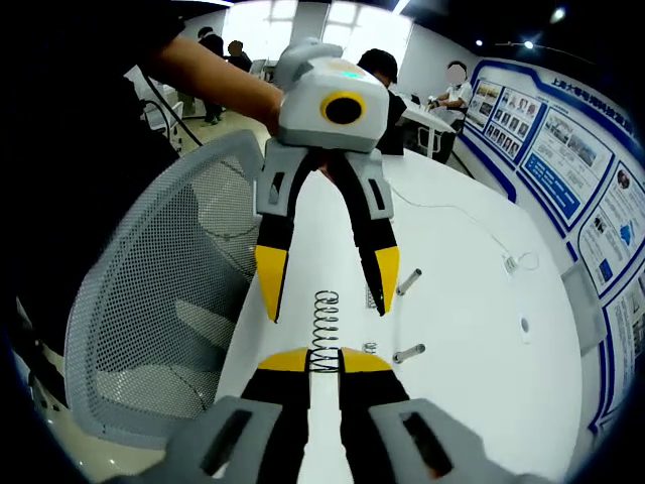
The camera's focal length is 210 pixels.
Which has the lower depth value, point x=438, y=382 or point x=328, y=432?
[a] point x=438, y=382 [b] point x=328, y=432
b
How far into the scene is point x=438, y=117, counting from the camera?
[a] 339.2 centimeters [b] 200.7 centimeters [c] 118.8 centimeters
b
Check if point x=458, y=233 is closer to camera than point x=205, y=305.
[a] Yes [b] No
b
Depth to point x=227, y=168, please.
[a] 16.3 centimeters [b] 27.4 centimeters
b
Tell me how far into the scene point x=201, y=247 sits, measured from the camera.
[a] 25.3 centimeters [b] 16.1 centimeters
a
